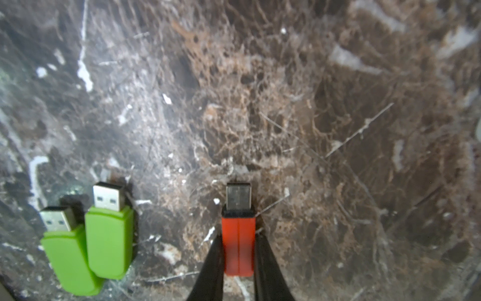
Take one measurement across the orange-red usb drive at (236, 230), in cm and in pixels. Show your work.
True span ≈ 1.7 cm
Endpoints: (221, 230), (255, 230)
Apparent span = 255 - 221 = 34 px
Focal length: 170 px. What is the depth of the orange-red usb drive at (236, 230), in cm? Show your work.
Distance = focal length · true span / apparent span = 170 · 1.7 / 34 = 8.5 cm
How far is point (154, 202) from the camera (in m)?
0.09
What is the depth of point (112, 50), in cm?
6.7
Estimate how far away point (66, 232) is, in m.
0.09
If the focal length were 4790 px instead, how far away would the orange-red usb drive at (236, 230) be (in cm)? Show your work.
Distance = focal length · true span / apparent span = 4790 · 1.7 / 34 = 239.5 cm
